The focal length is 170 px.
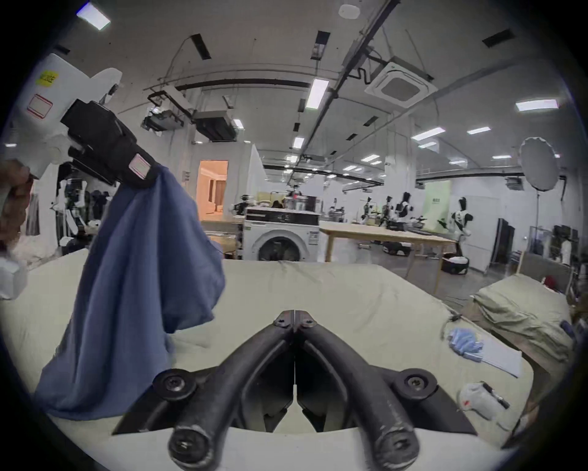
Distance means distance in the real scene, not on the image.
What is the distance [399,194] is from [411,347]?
6676 millimetres

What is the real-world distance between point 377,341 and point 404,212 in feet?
13.521

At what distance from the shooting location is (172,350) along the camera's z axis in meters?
0.263

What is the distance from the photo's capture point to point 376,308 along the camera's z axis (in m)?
0.529

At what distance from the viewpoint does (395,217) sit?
13.548 feet

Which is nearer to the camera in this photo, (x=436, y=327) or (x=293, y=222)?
(x=436, y=327)

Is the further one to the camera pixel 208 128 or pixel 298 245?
pixel 208 128

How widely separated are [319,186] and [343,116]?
11.360ft

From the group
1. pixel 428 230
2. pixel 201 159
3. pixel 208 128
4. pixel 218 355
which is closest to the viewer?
pixel 218 355

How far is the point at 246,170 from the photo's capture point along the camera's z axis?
5.906m

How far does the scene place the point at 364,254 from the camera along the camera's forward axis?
3.699m

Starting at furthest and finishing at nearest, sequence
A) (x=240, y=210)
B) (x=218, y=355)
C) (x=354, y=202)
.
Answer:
(x=354, y=202), (x=240, y=210), (x=218, y=355)

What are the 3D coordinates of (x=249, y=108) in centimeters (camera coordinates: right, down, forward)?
(-192.6, -550.0, 610.5)

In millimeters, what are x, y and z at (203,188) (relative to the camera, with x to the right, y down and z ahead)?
(-3642, -1917, 6262)

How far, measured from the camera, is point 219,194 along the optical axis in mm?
6571

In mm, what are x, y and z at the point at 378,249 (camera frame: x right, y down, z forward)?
(2282, 368, 4331)

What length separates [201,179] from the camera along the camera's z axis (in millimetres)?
5978

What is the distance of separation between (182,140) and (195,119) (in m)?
1.263

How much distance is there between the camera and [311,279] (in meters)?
0.748

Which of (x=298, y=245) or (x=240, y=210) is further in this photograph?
(x=240, y=210)

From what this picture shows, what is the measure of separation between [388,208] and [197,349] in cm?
556.3

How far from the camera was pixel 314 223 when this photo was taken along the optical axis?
1359 millimetres

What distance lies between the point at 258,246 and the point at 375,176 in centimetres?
841.1
